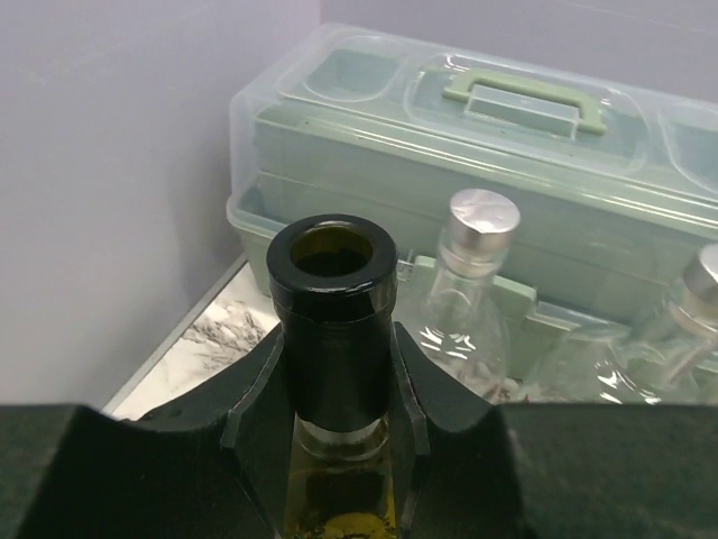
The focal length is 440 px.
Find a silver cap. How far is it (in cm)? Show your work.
Position in the image: (485, 219)
Opposite edges: (450, 217), (516, 226)
Size in pixels = √((516 − 450)² + (226 − 217)²) = 67 px
True size ≈ 2.9 cm
Depth = focal length × true size / size in pixels = 440 × 2.9 / 67 = 19.0 cm
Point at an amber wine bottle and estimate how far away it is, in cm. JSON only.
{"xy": [332, 263], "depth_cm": 11.4}
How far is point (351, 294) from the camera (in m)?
0.092
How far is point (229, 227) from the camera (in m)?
0.503
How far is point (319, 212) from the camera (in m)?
0.356
